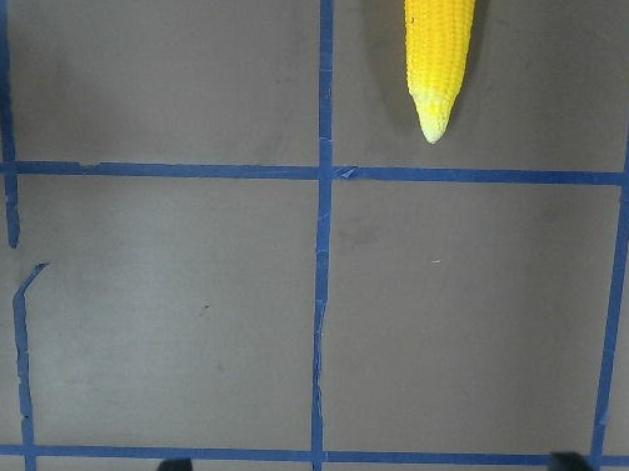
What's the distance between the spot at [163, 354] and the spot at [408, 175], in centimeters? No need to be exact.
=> 24 cm.
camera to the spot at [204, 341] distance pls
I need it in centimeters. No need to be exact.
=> 47 cm.
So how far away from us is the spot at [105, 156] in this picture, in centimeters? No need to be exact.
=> 45 cm.
